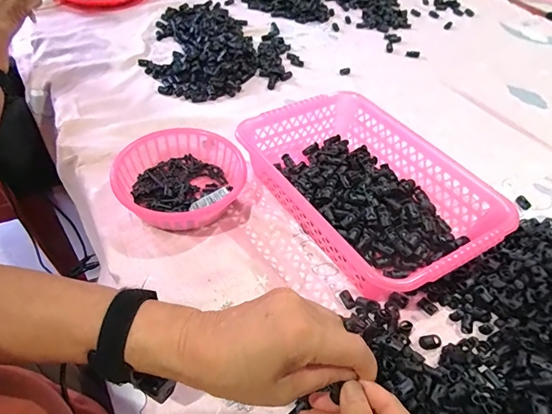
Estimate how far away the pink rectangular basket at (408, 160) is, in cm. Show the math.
Opposite edges: (300, 100), (453, 269)
Physical size ≈ 29.9 cm
Size in pixels = sqrt((453 - 300)^2 + (269 - 100)^2) = 228 px
Focal length ≈ 380 px
Depth = focal length * physical size / size in pixels = 380 * 29.9 / 228 = 49.8 cm
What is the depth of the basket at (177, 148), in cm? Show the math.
Opposite edges: (109, 178), (247, 178)
Physical size ≈ 18.5 cm
Size in pixels = 247 - 109 = 138 px
Depth = focal length * physical size / size in pixels = 380 * 18.5 / 138 = 50.9 cm
